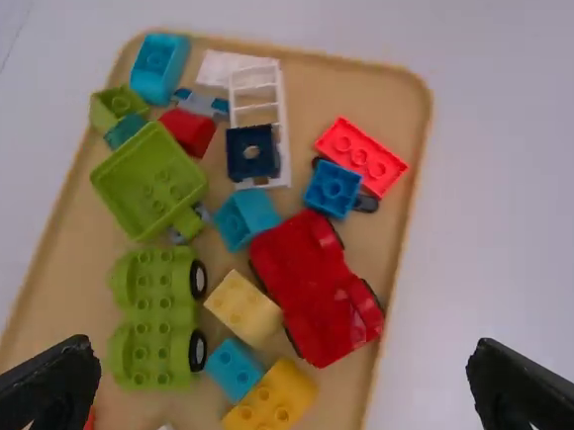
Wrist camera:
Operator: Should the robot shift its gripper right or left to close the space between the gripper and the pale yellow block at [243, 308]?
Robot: left
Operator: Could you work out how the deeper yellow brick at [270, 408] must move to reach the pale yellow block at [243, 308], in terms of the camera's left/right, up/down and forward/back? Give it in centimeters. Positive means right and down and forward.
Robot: (-1.8, -6.0, +1.3)
